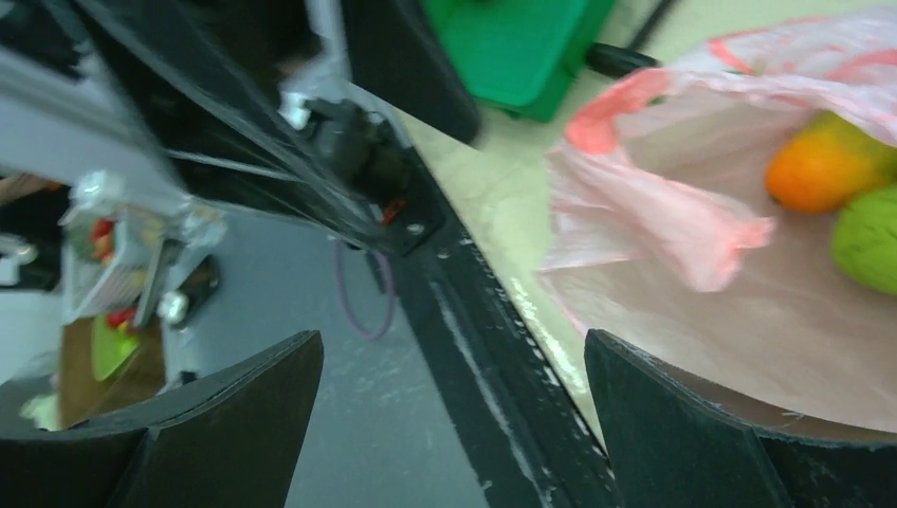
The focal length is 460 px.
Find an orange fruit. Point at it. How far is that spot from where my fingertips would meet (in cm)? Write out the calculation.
Where the fingertips would meet: at (451, 342), depth ≈ 14.8 cm
Orange fruit: at (826, 163), depth ≈ 28.2 cm
Forward = object depth − fingertip depth = 28.2 − 14.8 = 13.4 cm
Right of the fingertips ≈ 23.1 cm
Down from the fingertips ≈ -8.6 cm
Straight-line distance = √(forward² + right² + down²) = √(13.4² + 23.1² + (-8.6)²) = 28.1 cm
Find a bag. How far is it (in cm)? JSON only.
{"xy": [677, 222], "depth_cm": 22.9}
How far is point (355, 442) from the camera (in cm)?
50.7
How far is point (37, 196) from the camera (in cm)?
142.5
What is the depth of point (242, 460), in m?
0.092
